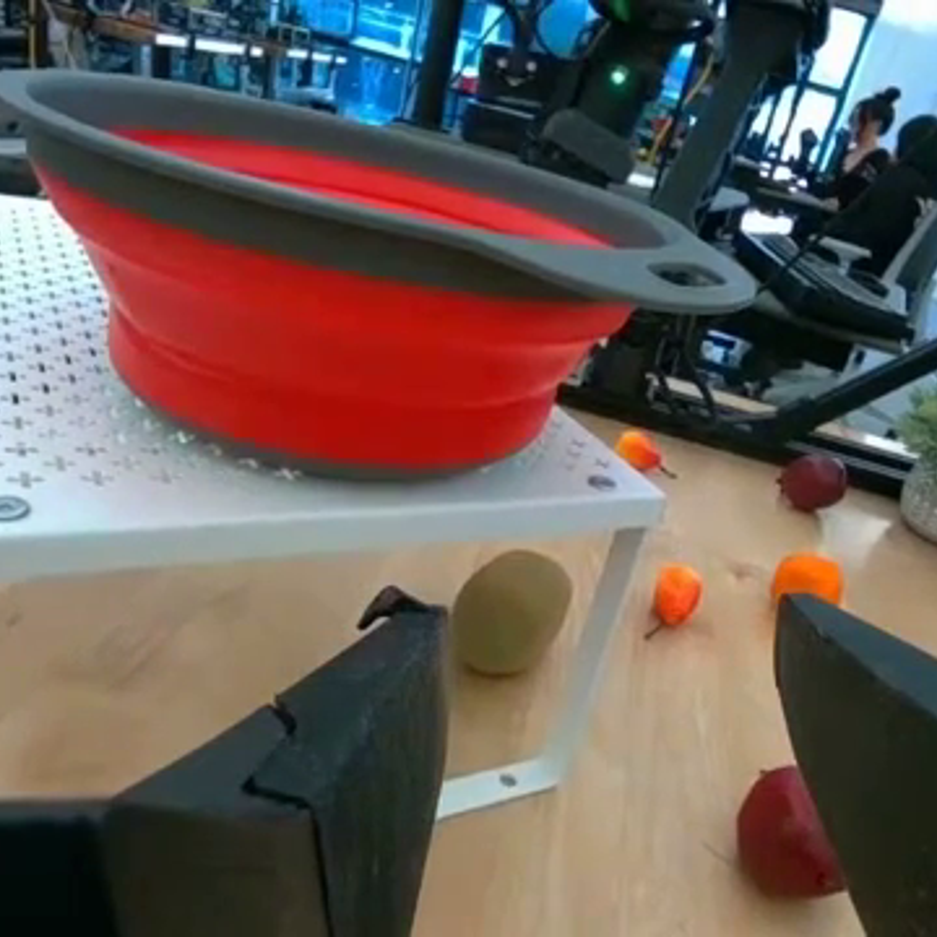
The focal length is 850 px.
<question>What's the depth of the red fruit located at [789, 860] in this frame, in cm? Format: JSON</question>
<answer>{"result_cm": 30.5}</answer>
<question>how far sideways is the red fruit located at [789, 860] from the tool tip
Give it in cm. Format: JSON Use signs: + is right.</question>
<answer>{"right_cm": 8.3}</answer>
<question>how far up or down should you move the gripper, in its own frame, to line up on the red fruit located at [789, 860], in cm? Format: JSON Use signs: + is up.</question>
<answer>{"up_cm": -18.0}</answer>
